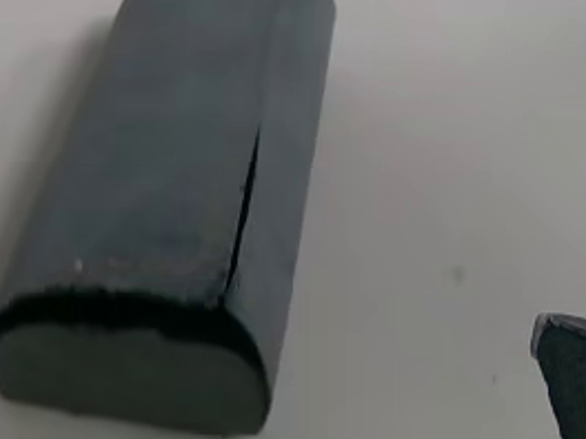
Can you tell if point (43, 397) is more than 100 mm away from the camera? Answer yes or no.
Yes
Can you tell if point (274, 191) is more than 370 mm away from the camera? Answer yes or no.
No
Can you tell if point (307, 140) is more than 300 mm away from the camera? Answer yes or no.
No
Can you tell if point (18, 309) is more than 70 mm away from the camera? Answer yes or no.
Yes
